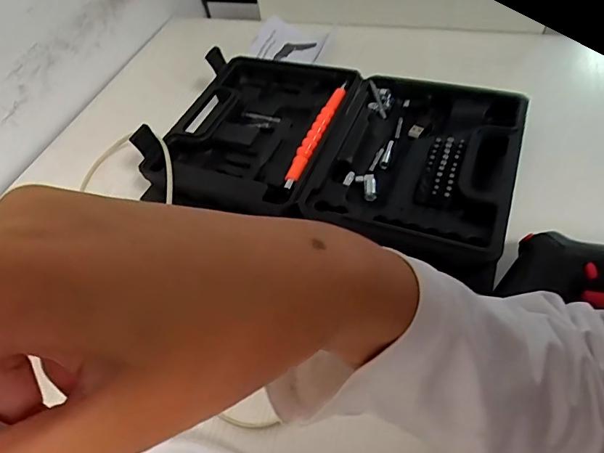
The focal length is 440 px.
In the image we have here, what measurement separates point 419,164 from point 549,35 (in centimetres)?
29.7

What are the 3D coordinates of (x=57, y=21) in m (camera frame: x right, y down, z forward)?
(-0.289, -0.243, 0.517)

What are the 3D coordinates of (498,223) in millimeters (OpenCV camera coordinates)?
(153, -3, 339)

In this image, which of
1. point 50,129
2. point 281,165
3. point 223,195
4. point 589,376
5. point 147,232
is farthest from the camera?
point 50,129

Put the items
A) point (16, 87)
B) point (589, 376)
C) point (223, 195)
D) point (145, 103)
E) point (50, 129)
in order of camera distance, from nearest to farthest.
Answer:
point (589, 376), point (223, 195), point (16, 87), point (50, 129), point (145, 103)

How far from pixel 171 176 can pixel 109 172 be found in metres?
0.123

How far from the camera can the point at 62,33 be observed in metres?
0.528

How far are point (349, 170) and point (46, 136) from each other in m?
0.379

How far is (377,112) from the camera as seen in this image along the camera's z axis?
1.535 ft

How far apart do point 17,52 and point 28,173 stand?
0.577 ft

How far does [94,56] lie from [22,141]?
0.159m

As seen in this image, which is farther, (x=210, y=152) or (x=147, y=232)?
(x=210, y=152)

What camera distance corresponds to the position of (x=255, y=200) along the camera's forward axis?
0.389m

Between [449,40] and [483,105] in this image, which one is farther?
[449,40]

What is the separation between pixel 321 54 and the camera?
0.607 metres

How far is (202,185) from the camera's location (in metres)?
0.399

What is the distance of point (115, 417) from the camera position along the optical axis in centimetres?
9.5

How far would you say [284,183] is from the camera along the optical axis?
0.414 m

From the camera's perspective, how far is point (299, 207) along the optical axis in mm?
373

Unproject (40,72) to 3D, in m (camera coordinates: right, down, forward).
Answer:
(-0.305, -0.180, 0.508)

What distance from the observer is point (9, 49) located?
1.538 feet

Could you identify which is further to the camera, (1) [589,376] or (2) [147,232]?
(1) [589,376]
